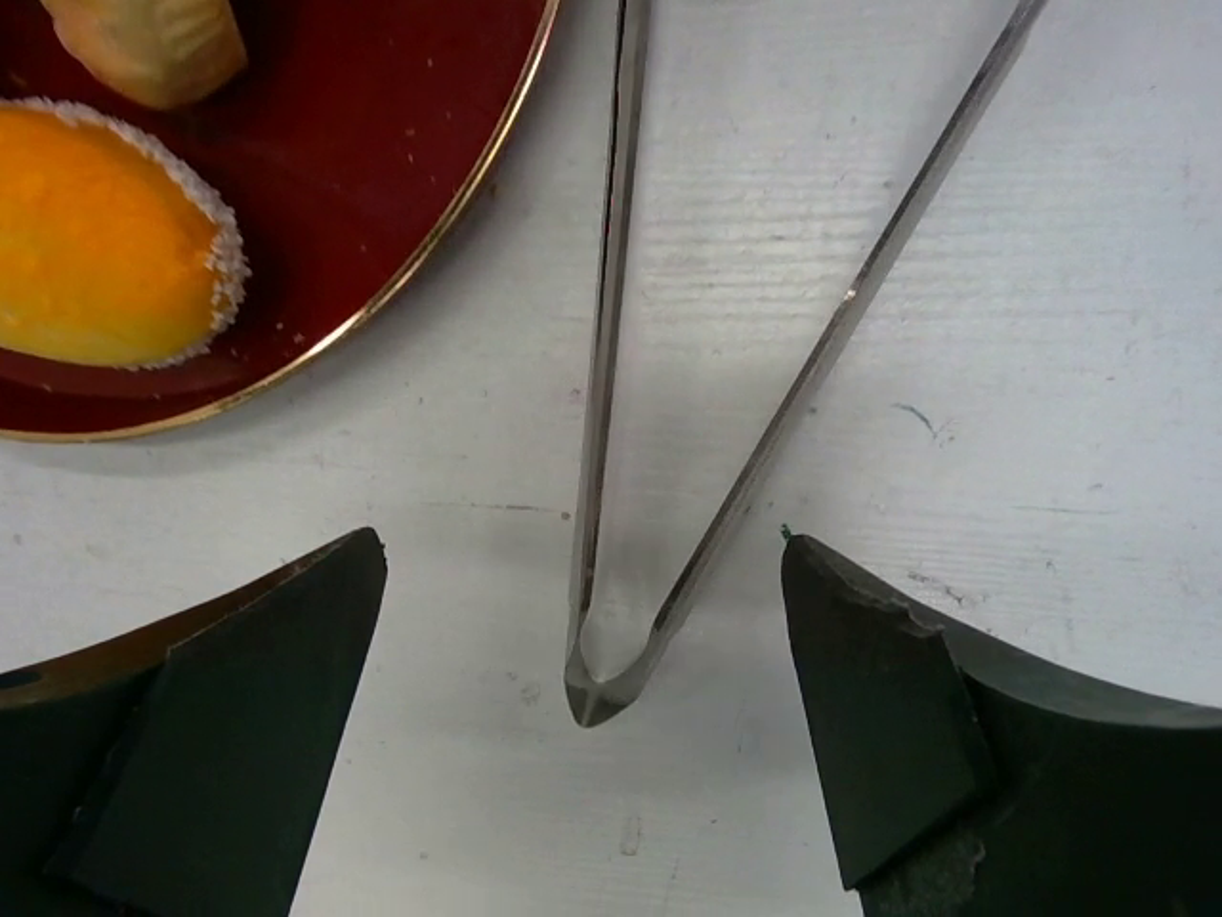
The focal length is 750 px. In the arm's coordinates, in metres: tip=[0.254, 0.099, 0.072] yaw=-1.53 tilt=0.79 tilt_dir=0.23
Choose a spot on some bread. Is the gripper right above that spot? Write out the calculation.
Bread: pixel (125, 272)
Going straight down, the gripper lands at: (628, 504)
Error right in the image ≈ -0.105 m
Error up in the image ≈ 0.057 m
Image right, in the arm's axes = (cos(yaw), sin(yaw)) = (cos(-1.53), sin(-1.53)) = (0.041, -0.999)
Image up, in the arm's axes = (-sin(yaw), cos(yaw)) = (0.999, 0.041)
Move = error right × image right + error up × image up = -0.105 × (0.041, -0.999) + 0.057 × (0.999, 0.041) = (0.053, 0.107) m
Target = tip + move = (0.254, 0.099) + (0.053, 0.107) = (0.307, 0.206) m
Distance to move = √(0.053² + 0.107²) = 0.119 m
Lined up (within 0.02 m)? 0.119 ≥ 0.02, so no
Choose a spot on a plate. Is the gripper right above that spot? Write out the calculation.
Plate: pixel (371, 113)
Going straight down, the gripper lands at: (628, 504)
Error right in the image ≈ -0.071 m
Error up in the image ≈ 0.106 m
Image right, in the arm's axes = (cos(yaw), sin(yaw)) = (cos(-1.53), sin(-1.53)) = (0.041, -0.999)
Image up, in the arm's axes = (-sin(yaw), cos(yaw)) = (0.999, 0.041)
Move = error right × image right + error up × image up = -0.071 × (0.041, -0.999) + 0.106 × (0.999, 0.041) = (0.103, 0.075) m
Target = tip + move = (0.254, 0.099) + (0.103, 0.075) = (0.357, 0.174) m
Distance to move = √(0.103² + 0.075²) = 0.127 m
Lined up (within 0.02 m)? 0.127 ≥ 0.02, so no
